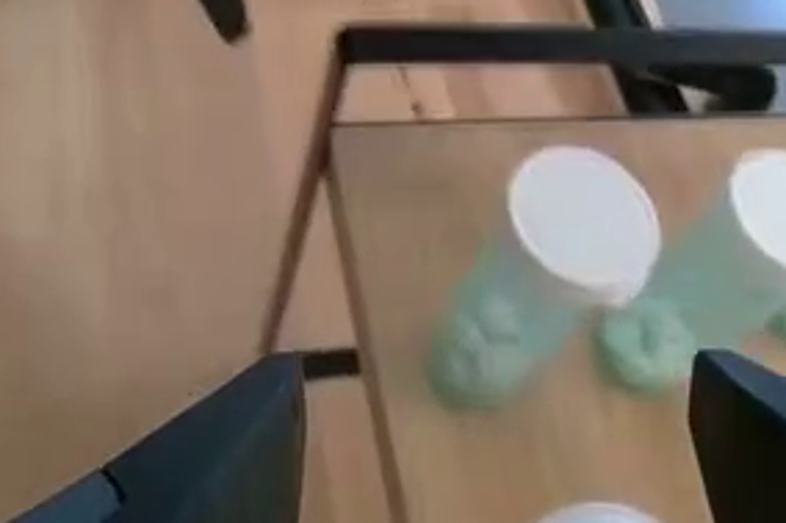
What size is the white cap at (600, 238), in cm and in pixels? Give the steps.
Real size ≈ 2.7 cm
Edges: (527, 158), (641, 283)
Size in the image = sqrt((641 - 527)^2 + (283 - 158)^2) = 169 px
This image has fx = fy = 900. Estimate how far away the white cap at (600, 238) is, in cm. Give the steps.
Depth = focal length * real size / size in the image = 900 * 2.7 / 169 = 14.4 cm
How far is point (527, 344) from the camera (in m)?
0.168
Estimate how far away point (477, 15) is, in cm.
45.7
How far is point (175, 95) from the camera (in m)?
0.382
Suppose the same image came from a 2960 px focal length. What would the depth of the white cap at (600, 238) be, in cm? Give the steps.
Depth = focal length * real size / size in the image = 2960 * 2.7 / 169 = 47.3 cm
